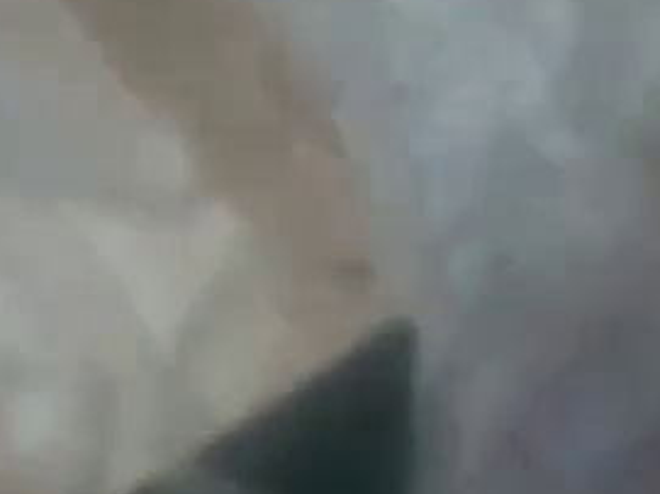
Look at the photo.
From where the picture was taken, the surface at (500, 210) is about 21.3 cm away.
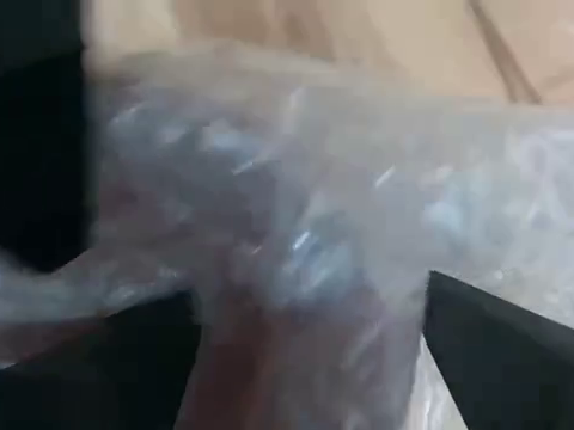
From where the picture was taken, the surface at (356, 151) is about 11.9 cm away.
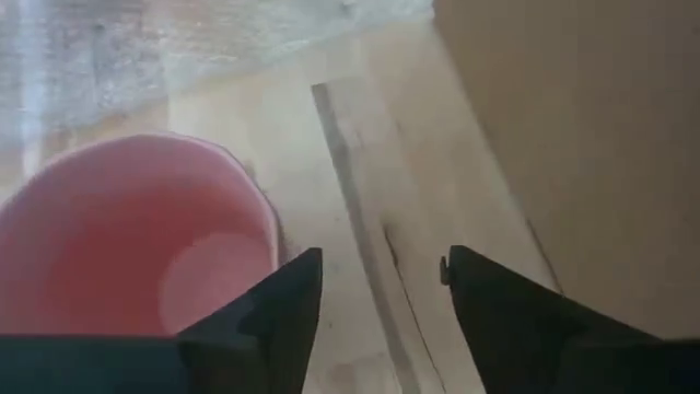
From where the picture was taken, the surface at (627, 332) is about 5.8 cm away.
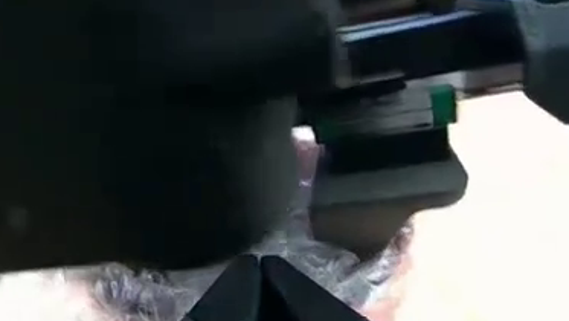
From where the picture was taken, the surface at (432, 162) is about 11.7 cm away.
